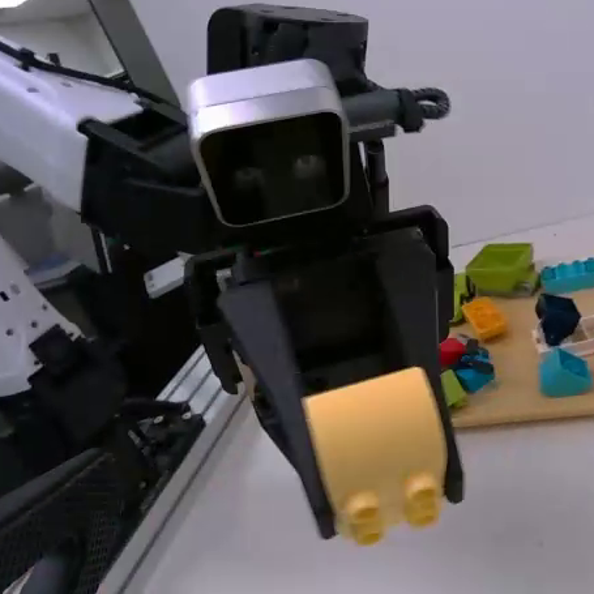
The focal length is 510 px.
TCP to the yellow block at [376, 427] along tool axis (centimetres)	3.0
